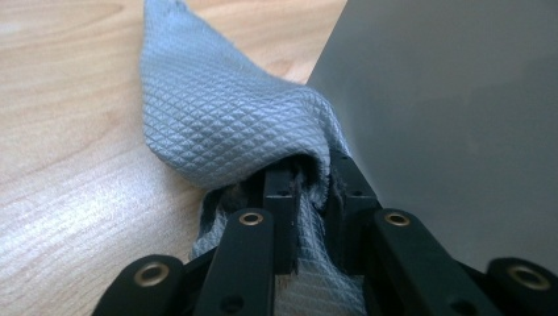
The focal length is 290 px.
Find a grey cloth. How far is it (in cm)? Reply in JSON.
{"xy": [233, 119], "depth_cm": 8.5}
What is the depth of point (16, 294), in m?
0.089
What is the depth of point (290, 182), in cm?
8.5
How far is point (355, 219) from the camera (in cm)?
7.7
